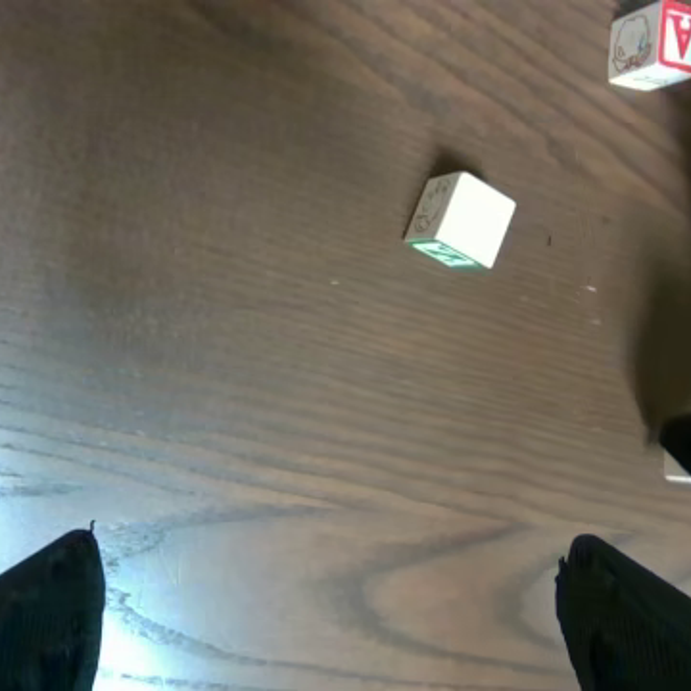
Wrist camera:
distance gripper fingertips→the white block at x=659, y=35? 299 mm
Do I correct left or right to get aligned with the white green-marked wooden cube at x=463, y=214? right
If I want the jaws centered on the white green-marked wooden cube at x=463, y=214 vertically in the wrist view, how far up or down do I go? 9 mm up
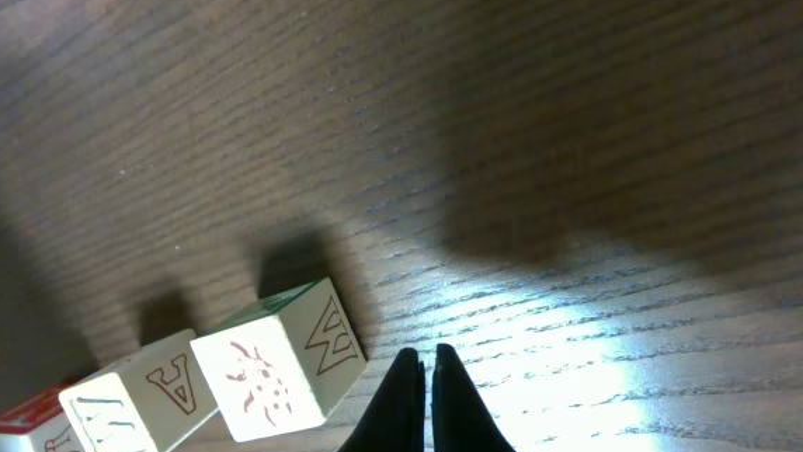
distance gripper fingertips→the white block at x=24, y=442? 146 mm
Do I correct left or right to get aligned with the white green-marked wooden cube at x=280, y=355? left
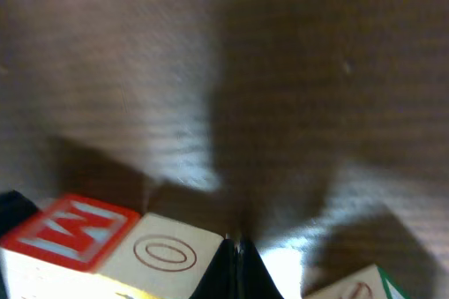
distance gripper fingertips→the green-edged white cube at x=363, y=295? 41 mm
